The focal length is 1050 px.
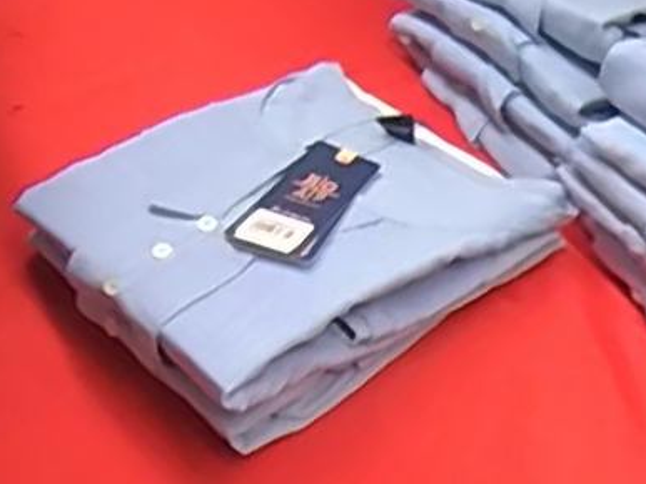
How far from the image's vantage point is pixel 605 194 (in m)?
0.60

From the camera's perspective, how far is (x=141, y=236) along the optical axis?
580 millimetres

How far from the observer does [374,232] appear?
1.924ft

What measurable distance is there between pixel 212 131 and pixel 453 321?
194mm

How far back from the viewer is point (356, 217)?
59.7 cm

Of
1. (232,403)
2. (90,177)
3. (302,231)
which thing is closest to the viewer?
(232,403)

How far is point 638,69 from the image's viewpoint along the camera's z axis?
0.58 meters

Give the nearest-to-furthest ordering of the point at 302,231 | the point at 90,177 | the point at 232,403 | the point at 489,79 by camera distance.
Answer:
the point at 232,403
the point at 302,231
the point at 90,177
the point at 489,79

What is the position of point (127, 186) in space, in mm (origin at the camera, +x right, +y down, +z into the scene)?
(-116, -33, 617)

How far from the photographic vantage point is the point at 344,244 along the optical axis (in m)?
0.57

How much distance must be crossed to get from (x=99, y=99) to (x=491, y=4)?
31.2 centimetres

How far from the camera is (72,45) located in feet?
2.68

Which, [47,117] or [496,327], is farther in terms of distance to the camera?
[47,117]

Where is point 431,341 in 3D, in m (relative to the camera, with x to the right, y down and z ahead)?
(0.064, 0.058, 0.619)

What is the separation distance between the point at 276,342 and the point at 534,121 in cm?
27.7

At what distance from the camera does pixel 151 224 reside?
0.59 meters

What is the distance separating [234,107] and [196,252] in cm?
16.5

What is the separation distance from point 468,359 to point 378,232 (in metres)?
0.09

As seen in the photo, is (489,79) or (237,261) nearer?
(237,261)

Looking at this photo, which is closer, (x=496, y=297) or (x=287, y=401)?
(x=287, y=401)

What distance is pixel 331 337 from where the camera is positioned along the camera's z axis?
1.774 feet

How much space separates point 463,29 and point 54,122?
12.12 inches

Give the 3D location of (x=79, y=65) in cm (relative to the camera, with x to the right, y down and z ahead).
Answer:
(-19.1, -13.8, 80.9)
